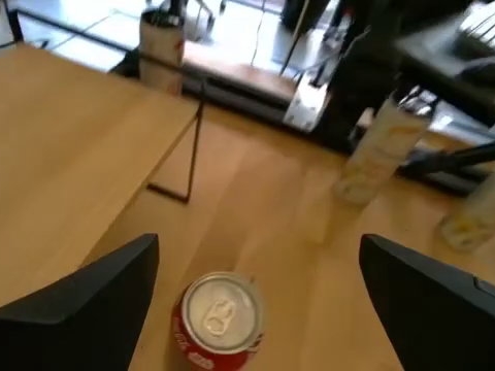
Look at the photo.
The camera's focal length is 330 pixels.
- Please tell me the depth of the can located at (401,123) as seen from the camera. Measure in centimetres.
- 37.1 centimetres
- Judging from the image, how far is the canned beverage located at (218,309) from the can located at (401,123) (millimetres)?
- 296 millimetres
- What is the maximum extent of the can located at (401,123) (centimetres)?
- 15.9 centimetres
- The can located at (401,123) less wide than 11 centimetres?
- yes
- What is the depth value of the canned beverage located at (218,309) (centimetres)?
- 21.6 centimetres
